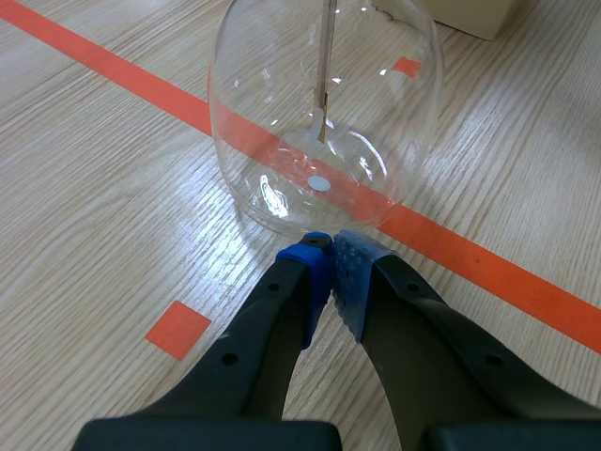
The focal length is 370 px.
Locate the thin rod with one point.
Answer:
(321,93)

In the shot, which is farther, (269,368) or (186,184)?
(186,184)

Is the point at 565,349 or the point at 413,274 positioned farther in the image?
the point at 565,349

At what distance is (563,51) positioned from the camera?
0.250 meters

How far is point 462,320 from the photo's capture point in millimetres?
93

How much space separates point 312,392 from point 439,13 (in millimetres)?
267

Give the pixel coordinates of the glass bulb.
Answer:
(319, 122)

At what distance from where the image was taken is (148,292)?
6.43 inches

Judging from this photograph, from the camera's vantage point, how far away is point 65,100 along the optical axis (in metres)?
0.229

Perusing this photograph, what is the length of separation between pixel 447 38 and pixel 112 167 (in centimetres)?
23.8

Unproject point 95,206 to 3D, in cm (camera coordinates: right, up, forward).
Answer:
(-10.6, 1.4, 18.8)

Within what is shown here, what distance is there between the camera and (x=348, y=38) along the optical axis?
256 mm

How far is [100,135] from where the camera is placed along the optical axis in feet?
0.699

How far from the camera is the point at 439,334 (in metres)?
0.088

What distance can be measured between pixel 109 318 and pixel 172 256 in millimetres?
37

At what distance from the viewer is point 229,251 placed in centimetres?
17.3

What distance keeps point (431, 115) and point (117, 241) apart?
18.6cm

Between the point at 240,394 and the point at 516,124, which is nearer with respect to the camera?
the point at 240,394

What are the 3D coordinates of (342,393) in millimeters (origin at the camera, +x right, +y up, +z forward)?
(15, -62, 141)
